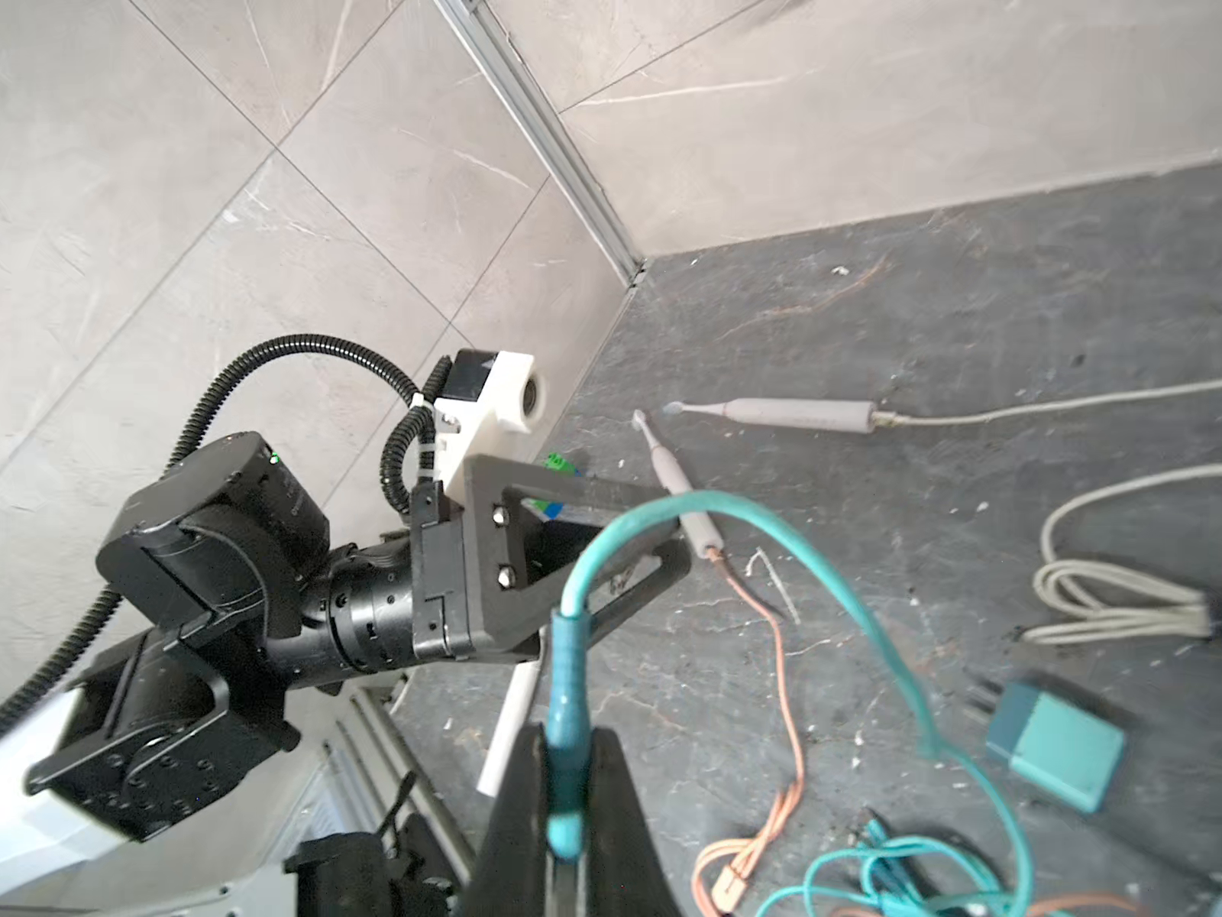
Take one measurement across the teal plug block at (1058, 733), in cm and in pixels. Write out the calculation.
Actual size: about 4.2 cm
Opposite edges: (1034, 783), (1073, 705)
Apparent size = sqrt((1073 - 1034)^2 + (783 - 705)^2) = 87 px
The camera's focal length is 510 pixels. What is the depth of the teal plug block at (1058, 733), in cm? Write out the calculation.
Distance = focal length * actual size / apparent size = 510 * 4.2 / 87 = 24.6 cm
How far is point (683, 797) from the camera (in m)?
0.37
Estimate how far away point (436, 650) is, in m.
0.18
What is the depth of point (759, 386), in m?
0.53
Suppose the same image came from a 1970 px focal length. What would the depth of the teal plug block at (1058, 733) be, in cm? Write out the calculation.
Distance = focal length * actual size / apparent size = 1970 * 4.2 / 87 = 95.1 cm
